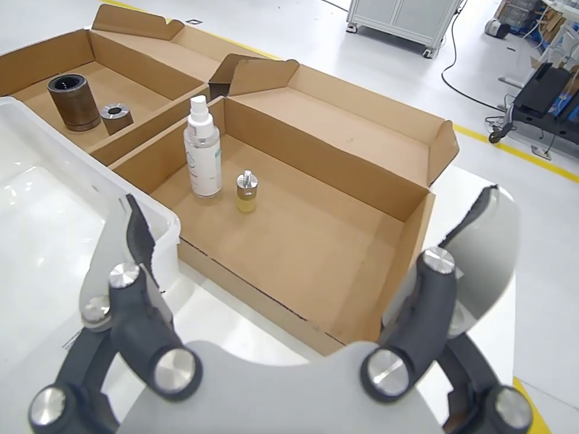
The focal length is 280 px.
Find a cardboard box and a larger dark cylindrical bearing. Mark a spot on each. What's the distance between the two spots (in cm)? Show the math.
Cardboard box: pixel (344, 162), depth ≈ 38.7 cm
Larger dark cylindrical bearing: pixel (69, 90), depth ≈ 38.3 cm
Difference across the image ≈ 39.4 cm
Depth difference = 38.7 - 38.3 = 0.4 cm
Total distance = sqrt(difference across the image^2 + depth difference^2) = sqrt(39.4^2 + 0.4^2) = 39.4 cm
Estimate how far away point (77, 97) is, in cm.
39.5
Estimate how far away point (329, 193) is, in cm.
41.0
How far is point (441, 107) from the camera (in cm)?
176.4
